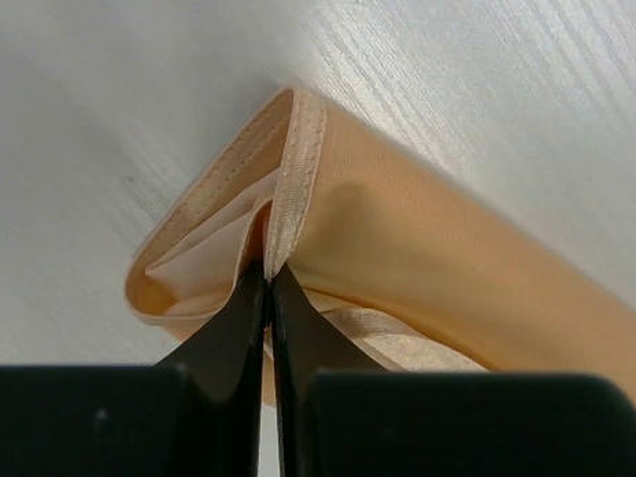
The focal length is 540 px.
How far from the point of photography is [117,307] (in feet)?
0.515

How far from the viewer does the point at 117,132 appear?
0.136 m

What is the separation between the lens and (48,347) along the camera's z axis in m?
0.160

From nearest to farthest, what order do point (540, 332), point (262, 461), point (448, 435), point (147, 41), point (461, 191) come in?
point (448, 435)
point (262, 461)
point (147, 41)
point (461, 191)
point (540, 332)

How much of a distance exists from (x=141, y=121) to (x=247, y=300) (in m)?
0.057

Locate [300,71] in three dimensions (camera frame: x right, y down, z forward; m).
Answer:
(-0.004, -0.042, 0.135)

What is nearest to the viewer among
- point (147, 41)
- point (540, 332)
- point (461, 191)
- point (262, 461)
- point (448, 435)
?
point (448, 435)

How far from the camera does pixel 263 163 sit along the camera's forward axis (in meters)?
0.141

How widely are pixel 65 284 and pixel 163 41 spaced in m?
0.075

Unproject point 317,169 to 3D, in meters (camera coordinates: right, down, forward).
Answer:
(0.000, -0.018, 0.141)

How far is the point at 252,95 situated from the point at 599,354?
13.9cm

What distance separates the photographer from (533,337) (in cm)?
17.6

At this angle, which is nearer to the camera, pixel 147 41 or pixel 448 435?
pixel 448 435

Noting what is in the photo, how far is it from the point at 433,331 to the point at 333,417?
0.144 metres

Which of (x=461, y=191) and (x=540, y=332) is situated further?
(x=540, y=332)

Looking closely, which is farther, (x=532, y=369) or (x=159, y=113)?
(x=532, y=369)

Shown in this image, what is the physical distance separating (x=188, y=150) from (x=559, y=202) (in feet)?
0.347

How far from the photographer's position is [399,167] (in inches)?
5.82

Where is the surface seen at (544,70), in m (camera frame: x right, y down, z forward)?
(0.059, -0.044, 0.142)

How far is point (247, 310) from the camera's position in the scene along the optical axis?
109mm

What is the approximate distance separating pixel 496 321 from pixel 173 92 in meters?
0.118

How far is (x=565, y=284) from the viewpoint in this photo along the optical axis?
0.170 meters

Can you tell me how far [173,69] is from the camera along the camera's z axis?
13.1 centimetres
